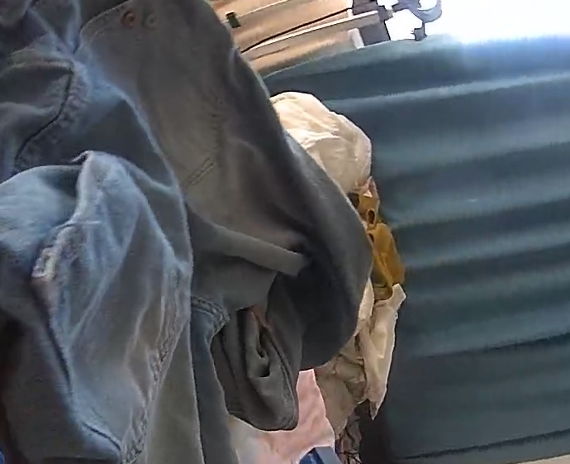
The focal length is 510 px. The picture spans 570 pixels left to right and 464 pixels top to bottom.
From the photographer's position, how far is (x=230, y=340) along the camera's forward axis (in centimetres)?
42.1

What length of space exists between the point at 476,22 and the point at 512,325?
1028mm

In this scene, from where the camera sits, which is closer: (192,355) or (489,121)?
(192,355)

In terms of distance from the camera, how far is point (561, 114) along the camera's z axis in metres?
1.439

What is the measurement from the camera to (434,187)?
1611 millimetres

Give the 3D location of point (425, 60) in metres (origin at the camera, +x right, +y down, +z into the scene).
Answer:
(0.440, -0.514, 1.436)

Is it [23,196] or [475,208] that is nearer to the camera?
[23,196]

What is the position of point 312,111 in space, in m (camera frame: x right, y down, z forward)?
(0.077, -0.293, 1.222)

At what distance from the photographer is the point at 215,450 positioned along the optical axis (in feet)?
1.118

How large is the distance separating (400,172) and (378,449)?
118.0 cm

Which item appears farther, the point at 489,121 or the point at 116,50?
the point at 489,121

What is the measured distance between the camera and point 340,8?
1.323 meters

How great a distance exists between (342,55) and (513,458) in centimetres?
178.4

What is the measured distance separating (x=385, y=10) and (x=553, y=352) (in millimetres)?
1379

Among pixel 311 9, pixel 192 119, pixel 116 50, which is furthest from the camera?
pixel 311 9

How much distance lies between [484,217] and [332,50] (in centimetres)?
70.9

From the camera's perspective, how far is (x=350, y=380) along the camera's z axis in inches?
52.39

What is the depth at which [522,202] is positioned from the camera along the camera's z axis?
1574 millimetres

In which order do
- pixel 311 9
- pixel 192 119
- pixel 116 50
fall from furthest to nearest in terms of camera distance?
pixel 311 9 → pixel 192 119 → pixel 116 50

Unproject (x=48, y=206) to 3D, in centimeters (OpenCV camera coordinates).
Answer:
(-7.0, -0.9, 14.0)

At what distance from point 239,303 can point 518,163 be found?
1.416m

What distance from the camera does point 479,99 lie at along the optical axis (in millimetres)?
1461

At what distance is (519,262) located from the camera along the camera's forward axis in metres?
1.654
